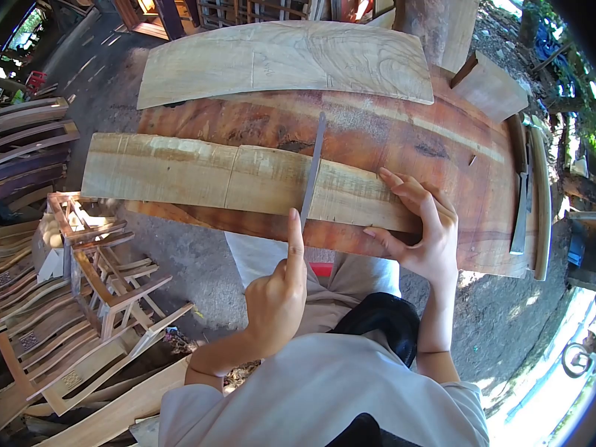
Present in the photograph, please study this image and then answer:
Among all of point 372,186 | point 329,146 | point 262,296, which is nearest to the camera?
point 262,296

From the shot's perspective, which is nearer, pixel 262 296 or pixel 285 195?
pixel 262 296

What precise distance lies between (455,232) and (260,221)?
0.241 m

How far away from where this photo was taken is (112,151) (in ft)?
0.931

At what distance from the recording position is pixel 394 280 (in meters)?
0.483

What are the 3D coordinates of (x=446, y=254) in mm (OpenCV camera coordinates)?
(167, 34, 215)

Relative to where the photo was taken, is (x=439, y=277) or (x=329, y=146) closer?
(x=439, y=277)

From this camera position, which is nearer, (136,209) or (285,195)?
(285,195)

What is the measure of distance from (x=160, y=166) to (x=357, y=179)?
268mm

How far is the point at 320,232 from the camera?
0.286 meters

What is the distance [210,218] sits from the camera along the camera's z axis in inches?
11.71

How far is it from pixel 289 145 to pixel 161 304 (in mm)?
1427

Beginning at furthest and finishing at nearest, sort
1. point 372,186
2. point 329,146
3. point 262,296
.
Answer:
point 329,146
point 372,186
point 262,296

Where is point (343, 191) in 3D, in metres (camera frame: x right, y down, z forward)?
(0.053, -0.037, 0.260)

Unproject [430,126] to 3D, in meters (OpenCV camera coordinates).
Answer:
(0.196, -0.140, 0.271)

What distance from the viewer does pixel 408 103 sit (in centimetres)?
27.1

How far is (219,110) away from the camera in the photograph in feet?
0.953

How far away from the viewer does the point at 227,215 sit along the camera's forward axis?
0.967 feet

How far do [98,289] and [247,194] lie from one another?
835mm

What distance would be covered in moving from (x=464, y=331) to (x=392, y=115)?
145.2 cm

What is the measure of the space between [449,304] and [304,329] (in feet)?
0.886

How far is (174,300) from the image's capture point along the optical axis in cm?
122.7

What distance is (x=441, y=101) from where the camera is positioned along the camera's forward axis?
0.881 ft
